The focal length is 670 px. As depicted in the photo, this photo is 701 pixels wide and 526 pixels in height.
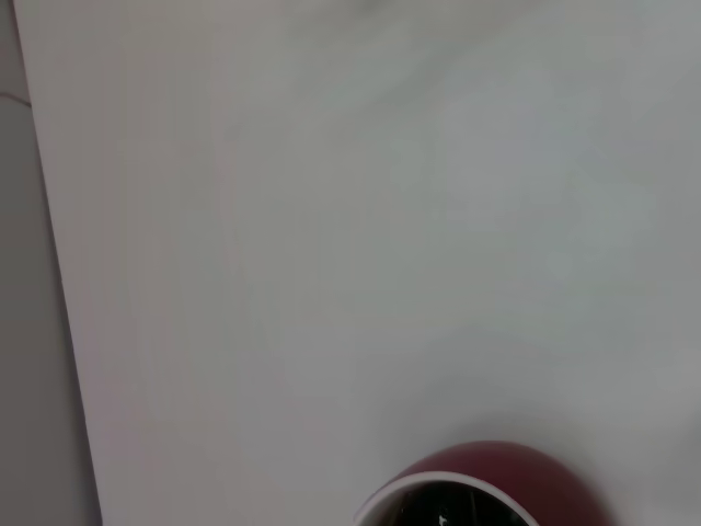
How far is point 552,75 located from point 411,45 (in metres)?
0.07

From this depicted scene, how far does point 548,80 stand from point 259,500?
0.776ft

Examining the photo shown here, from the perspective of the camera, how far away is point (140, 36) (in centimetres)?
43.3

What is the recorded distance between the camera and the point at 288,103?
358mm

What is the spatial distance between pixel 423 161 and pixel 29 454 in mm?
265

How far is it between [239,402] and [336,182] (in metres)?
0.12

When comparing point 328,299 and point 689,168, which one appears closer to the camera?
point 689,168

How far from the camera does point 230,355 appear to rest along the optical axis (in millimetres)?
353

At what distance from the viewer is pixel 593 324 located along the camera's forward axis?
10.15 inches

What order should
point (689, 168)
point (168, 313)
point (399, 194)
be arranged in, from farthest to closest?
point (168, 313)
point (399, 194)
point (689, 168)

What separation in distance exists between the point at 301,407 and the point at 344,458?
33 millimetres

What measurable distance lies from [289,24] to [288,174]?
0.09 meters

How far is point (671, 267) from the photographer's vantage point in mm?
248

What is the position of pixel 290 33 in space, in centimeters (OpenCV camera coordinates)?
(-2.9, -12.8, 36.8)

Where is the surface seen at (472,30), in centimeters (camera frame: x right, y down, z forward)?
(5.9, -10.8, 30.8)

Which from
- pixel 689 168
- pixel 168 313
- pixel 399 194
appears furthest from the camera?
pixel 168 313

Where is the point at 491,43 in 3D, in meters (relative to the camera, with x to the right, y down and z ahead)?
(0.066, -0.100, 0.300)

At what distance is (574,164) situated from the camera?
271mm

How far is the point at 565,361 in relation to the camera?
0.856 ft

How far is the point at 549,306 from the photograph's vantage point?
0.878 ft

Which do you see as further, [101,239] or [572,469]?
[101,239]

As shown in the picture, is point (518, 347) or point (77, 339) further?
point (77, 339)

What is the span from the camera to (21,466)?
0.36 m
